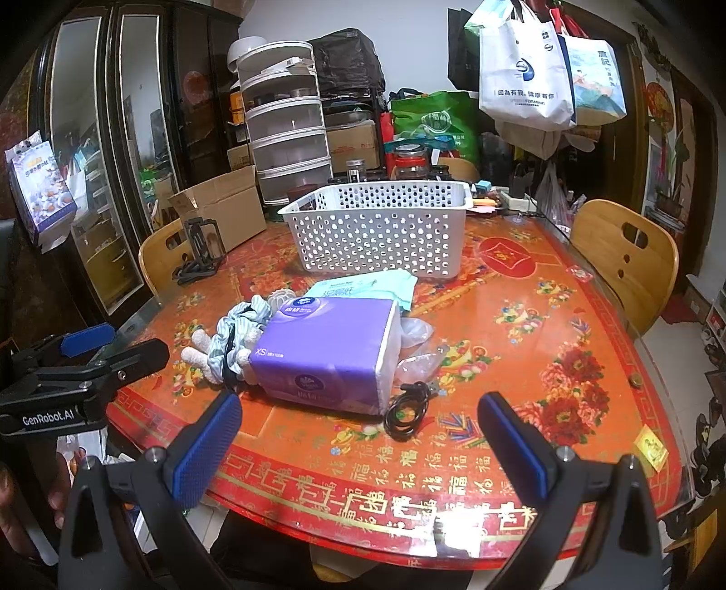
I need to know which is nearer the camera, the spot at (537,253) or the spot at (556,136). spot at (537,253)
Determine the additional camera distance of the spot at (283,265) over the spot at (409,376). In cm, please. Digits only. 28.9
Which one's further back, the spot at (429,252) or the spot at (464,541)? spot at (429,252)
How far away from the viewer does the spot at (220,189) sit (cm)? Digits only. 58.9
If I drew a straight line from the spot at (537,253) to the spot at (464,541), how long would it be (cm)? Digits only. 51.6
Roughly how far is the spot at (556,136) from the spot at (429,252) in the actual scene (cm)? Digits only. 75.4
